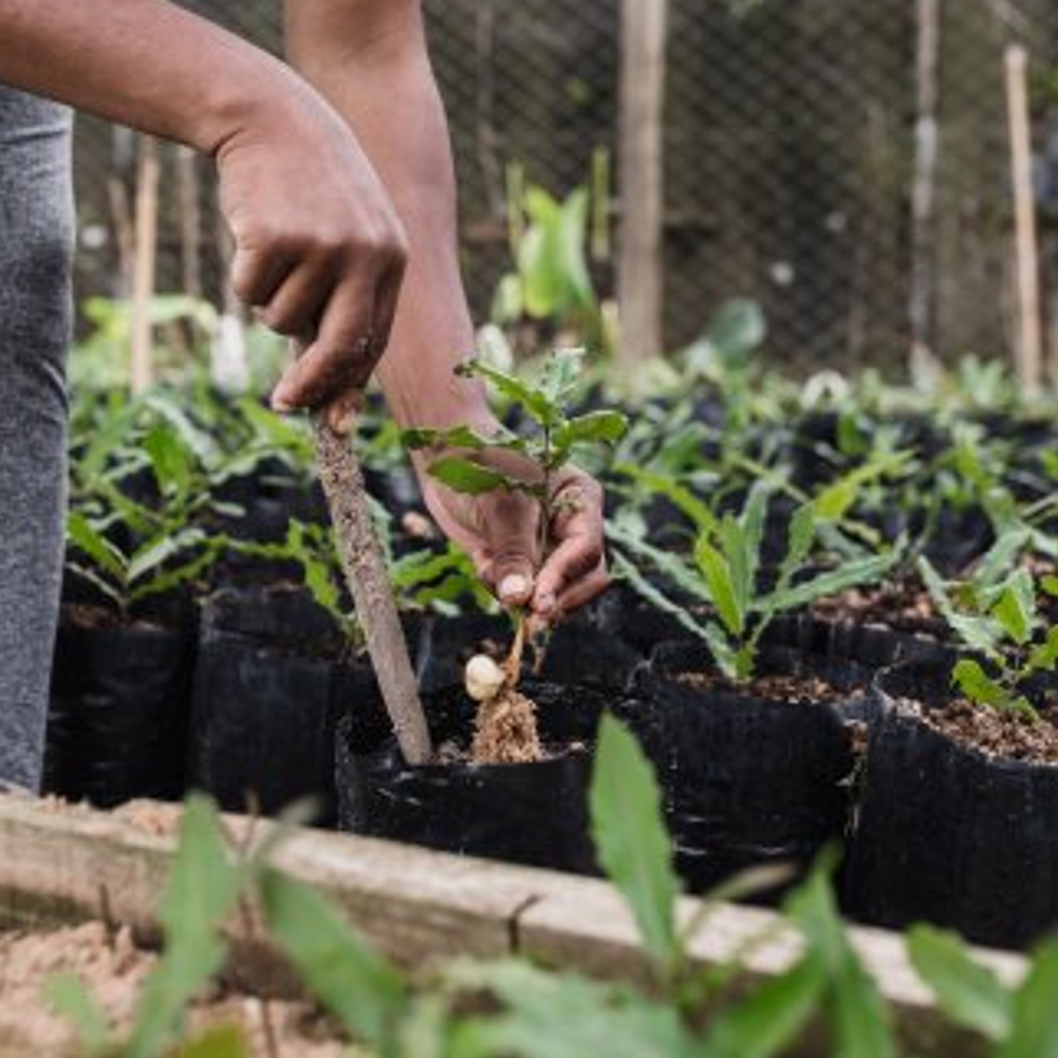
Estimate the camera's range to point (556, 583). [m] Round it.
Looks like 1.41 m.
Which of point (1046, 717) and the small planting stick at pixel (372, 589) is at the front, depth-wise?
Looks like the small planting stick at pixel (372, 589).
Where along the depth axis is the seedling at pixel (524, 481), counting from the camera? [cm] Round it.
144 cm, roughly.
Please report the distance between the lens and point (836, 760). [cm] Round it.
158 cm from the camera.
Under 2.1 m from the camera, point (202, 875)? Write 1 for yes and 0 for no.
1
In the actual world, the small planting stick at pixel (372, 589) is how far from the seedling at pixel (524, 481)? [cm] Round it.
I'd say 13 cm.
